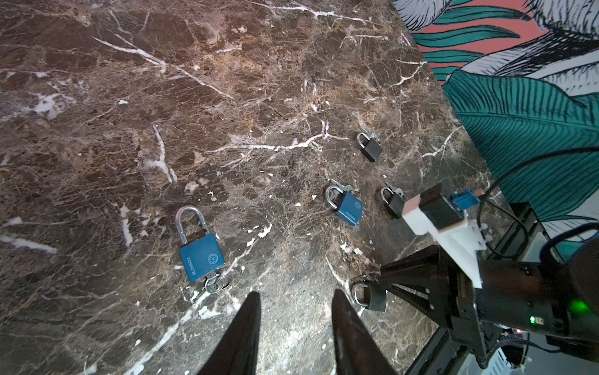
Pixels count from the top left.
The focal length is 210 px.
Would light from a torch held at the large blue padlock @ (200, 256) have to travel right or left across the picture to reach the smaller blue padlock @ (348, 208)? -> right
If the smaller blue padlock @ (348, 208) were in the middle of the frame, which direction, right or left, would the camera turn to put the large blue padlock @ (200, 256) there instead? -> left
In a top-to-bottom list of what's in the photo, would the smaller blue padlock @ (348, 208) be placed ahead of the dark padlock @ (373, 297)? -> yes
